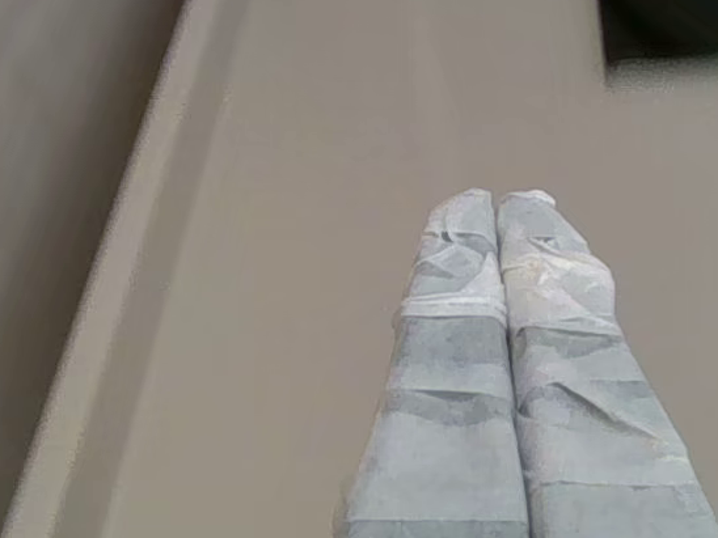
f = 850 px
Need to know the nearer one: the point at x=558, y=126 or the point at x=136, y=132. The point at x=558, y=126
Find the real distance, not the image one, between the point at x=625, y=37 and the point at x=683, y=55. 2.7 cm
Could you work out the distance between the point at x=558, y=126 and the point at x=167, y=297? 17.3 cm
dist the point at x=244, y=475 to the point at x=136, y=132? 20.8 cm
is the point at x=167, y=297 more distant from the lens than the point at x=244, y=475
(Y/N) Y
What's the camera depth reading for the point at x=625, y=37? 37.1 cm
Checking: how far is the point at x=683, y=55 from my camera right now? 35.7 cm
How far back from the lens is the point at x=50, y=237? 36.6 cm
